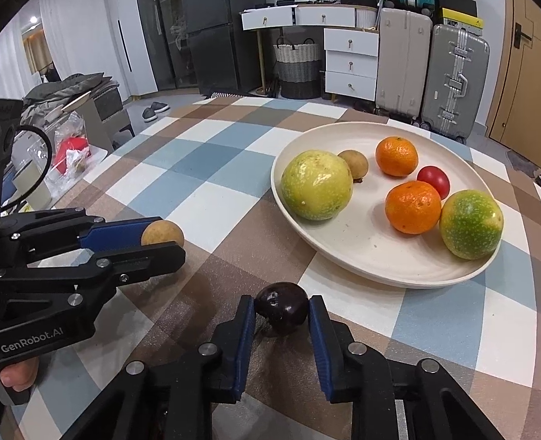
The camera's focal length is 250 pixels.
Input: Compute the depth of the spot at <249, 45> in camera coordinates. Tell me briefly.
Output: The distance from the camera to the spot at <249, 45> is 62.3 in.
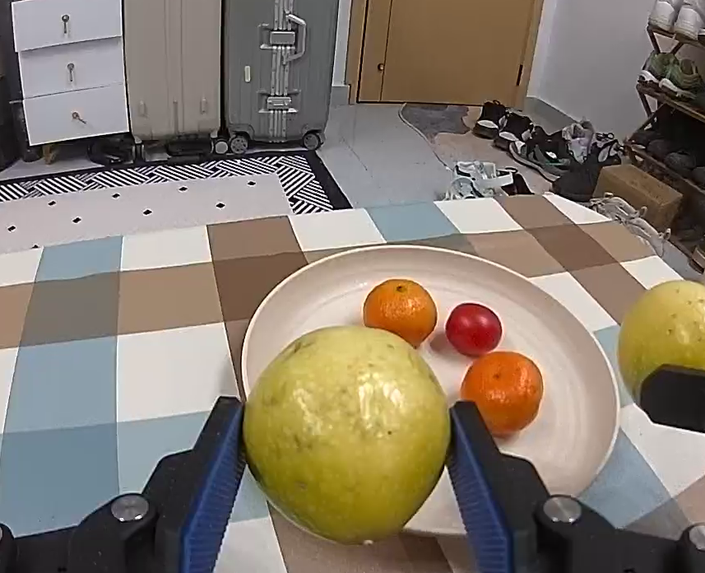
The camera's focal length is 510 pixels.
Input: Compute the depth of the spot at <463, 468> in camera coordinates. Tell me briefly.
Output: The distance from the camera to the spot at <463, 468> is 4.0 in.
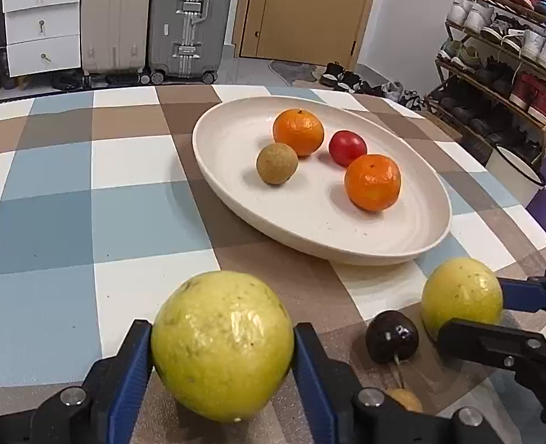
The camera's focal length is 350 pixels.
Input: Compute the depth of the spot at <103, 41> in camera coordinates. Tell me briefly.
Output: The distance from the camera to the spot at <103, 41> is 48.5 in.
